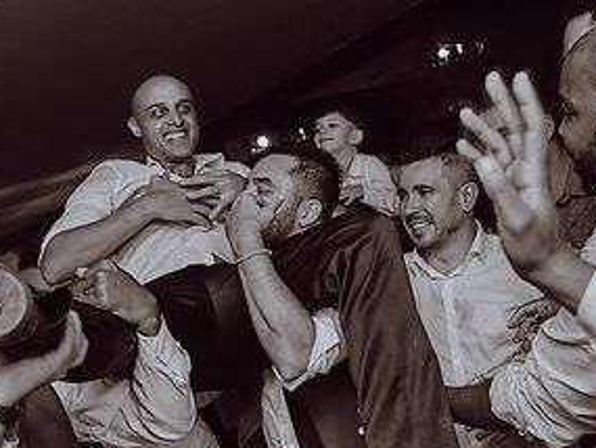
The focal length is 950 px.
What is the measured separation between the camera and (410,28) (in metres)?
7.17

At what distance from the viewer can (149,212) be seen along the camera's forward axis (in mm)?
2661

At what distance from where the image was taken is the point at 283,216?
9.27ft

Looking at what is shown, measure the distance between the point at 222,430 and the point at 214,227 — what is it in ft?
3.88

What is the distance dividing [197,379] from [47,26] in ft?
8.31

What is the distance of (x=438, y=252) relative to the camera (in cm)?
273

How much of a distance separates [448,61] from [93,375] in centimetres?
564

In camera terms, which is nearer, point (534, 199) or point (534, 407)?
point (534, 199)

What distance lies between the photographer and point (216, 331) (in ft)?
7.74

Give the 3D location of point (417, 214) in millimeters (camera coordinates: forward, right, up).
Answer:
(2716, 333, 25)

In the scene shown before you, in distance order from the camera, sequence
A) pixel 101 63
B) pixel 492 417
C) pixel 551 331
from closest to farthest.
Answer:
pixel 551 331
pixel 492 417
pixel 101 63

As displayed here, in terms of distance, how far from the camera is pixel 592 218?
2.69 m

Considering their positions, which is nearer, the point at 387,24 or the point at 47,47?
the point at 47,47

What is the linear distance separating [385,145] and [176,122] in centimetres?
506

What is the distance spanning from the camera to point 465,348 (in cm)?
260

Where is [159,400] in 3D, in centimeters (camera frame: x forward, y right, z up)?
(201, -30, -38)

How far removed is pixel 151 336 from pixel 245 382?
0.61m

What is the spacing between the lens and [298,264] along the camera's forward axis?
2326 mm

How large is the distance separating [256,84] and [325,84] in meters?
0.59

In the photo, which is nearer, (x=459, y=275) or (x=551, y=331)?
(x=551, y=331)

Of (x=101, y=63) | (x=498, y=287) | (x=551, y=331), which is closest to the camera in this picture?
(x=551, y=331)

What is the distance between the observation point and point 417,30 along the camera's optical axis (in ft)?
23.5

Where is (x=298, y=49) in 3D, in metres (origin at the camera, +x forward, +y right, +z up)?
(7.10, -0.01, 1.29)
